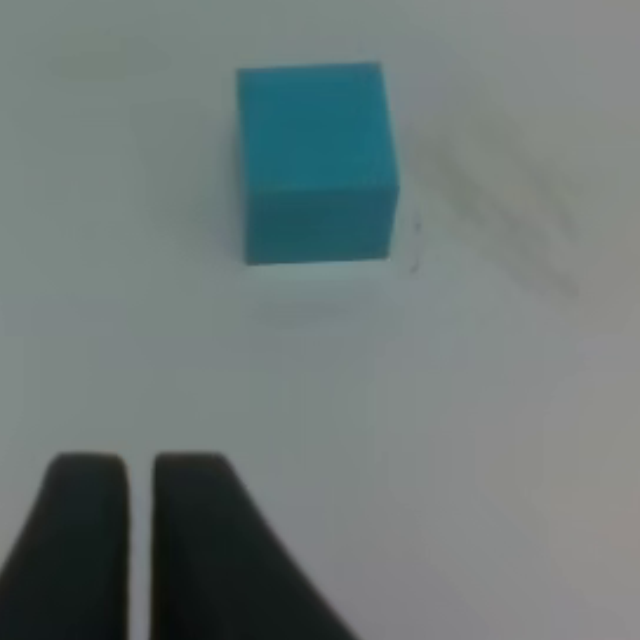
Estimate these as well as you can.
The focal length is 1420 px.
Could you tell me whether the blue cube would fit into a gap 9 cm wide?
Yes
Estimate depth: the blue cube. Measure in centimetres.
37.0 cm
